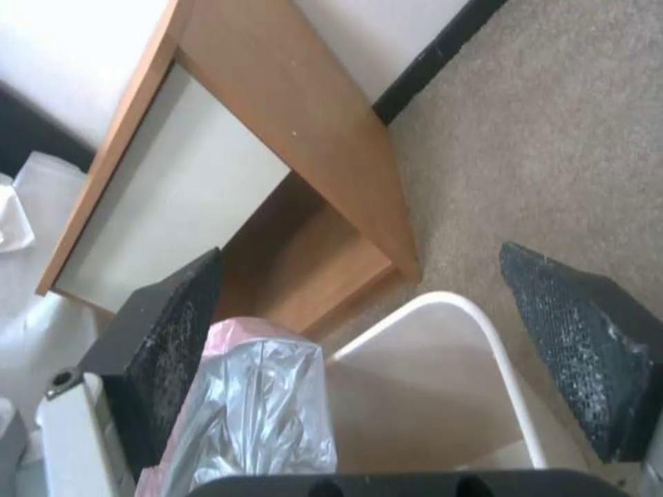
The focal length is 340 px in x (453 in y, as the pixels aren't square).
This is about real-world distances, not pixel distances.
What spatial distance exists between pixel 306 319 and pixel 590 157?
500 mm

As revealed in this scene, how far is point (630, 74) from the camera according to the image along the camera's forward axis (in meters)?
0.461

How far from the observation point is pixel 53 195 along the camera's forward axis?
628 mm

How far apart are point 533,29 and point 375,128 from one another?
307 mm

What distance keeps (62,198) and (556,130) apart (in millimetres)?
870

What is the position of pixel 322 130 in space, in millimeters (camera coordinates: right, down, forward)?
(-14, -128, 498)

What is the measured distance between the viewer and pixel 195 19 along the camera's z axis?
35.1cm

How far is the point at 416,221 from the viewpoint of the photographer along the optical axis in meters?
0.625

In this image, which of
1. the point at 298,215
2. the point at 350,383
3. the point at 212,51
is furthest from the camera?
the point at 298,215

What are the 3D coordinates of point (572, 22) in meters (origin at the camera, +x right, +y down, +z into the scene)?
(0.391, -0.273, 0.541)

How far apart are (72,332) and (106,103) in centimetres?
35.2

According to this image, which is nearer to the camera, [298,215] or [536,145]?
[536,145]

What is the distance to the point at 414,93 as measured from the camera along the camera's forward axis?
2.439 ft

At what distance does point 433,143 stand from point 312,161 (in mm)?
329

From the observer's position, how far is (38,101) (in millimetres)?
666

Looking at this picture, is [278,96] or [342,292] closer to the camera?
[278,96]

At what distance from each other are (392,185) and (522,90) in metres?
0.248

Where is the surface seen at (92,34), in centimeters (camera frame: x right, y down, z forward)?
(-43.5, -28.9, 60.5)

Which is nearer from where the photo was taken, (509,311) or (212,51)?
(212,51)

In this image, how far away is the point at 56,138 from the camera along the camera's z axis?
69.5 cm

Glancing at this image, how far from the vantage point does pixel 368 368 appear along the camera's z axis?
0.886 ft

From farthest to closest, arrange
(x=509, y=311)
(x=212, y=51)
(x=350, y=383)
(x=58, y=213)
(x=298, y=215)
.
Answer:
(x=298, y=215) > (x=58, y=213) > (x=509, y=311) > (x=212, y=51) > (x=350, y=383)

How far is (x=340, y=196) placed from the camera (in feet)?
1.504
